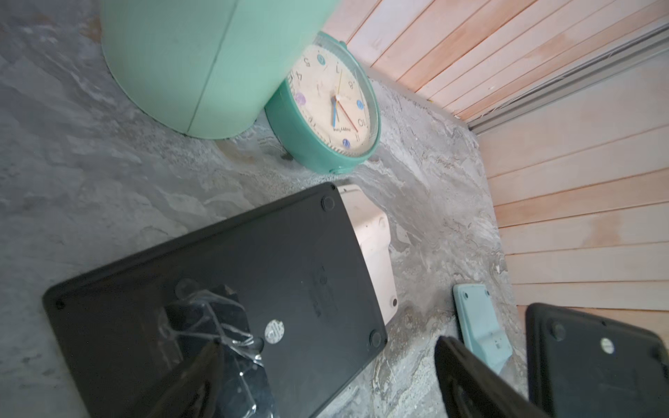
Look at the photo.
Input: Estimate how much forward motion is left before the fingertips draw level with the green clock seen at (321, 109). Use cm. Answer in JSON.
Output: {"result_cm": 15.7}
